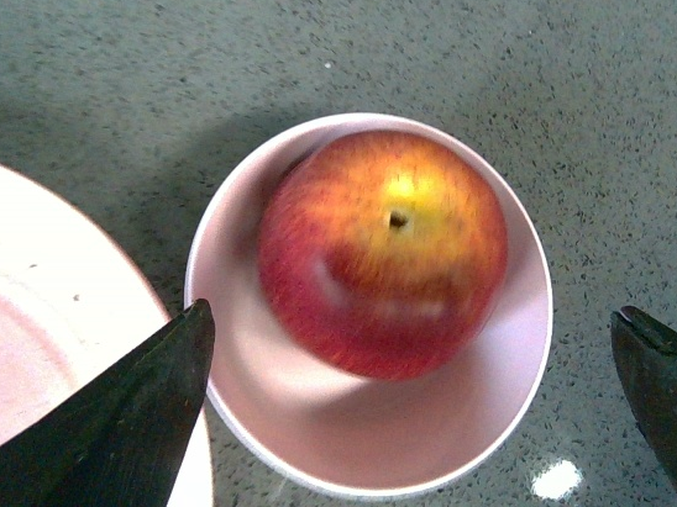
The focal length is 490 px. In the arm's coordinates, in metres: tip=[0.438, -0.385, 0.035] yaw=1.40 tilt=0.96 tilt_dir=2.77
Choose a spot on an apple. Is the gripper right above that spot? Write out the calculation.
Apple: pixel (382, 241)
Spot straight below the gripper: (352, 349)
Offset right in the image ≈ 0.003 m
Offset up in the image ≈ 0.026 m
Image right, in the arm's axes = (cos(yaw), sin(yaw)) = (cos(1.40), sin(1.40)) = (0.170, 0.985)
Image up, in the arm's axes = (-sin(yaw), cos(yaw)) = (-0.985, 0.170)
Move = offset right · image right + offset up · image up = 0.003 · (0.170, 0.985) + 0.026 · (-0.985, 0.170) = (-0.025, 0.007) m
Target = tip + move = (0.438, -0.385) + (-0.025, 0.007) = (0.413, -0.378) m
Length of the move = √((-0.025)² + 0.007²) = 0.026 m
Lined up (within 0.02 m)? 0.026 ≥ 0.02, so no
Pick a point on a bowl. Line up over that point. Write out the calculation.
Bowl: pixel (434, 442)
Spot straight below the gripper: (352, 349)
Offset right in the image ≈ 0.031 m
Offset up in the image ≈ -0.024 m
Image right, in the arm's axes = (cos(yaw), sin(yaw)) = (cos(1.40), sin(1.40)) = (0.170, 0.985)
Image up, in the arm's axes = (-sin(yaw), cos(yaw)) = (-0.985, 0.170)
Move = offset right · image right + offset up · image up = 0.031 · (0.170, 0.985) + (-0.024) · (-0.985, 0.170) = (0.029, 0.026) m
Target = tip + move = (0.438, -0.385) + (0.029, 0.026) = (0.467, -0.359) m
Length of the move = √(0.029² + 0.026²) = 0.039 m
Lined up before the move (within 0.02 m)? 0.039 ≥ 0.02, so no
